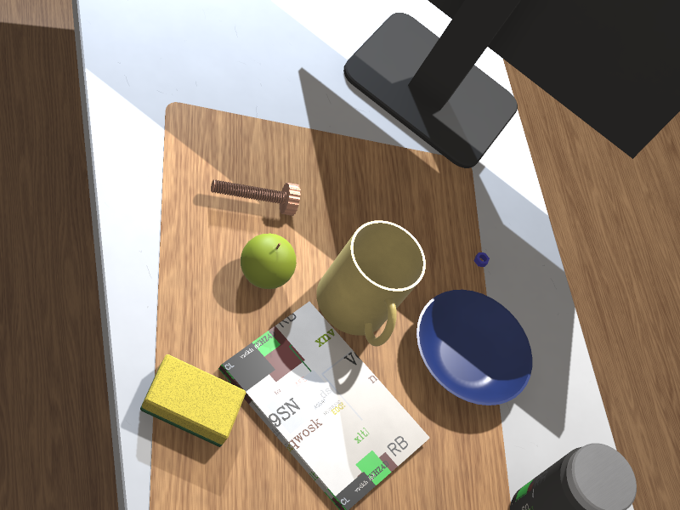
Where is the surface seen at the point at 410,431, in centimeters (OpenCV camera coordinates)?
(8.0, 19.8, 141.1)

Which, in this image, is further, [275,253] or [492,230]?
[492,230]

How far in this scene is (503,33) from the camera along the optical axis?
5.189 feet

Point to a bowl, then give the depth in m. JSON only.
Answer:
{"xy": [474, 347], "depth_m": 1.512}

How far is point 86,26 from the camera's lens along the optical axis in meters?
1.547

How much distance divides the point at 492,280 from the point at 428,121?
9.32 inches

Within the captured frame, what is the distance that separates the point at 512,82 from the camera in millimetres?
2767

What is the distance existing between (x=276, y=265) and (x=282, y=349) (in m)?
0.094

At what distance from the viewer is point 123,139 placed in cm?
148.2

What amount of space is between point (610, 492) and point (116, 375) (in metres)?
0.533

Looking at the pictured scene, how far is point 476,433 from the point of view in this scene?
145.5 centimetres

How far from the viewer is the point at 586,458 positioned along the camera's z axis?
51.97 inches

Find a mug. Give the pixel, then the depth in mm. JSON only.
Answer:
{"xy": [361, 296], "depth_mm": 1395}

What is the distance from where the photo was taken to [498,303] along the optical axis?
1.524 m

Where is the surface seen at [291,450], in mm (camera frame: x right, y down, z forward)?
(-52, 211, 1350)

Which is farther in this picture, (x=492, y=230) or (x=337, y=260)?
(x=492, y=230)

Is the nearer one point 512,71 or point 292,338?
point 292,338

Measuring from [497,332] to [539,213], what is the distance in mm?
219

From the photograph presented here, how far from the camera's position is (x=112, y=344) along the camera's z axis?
4.404ft
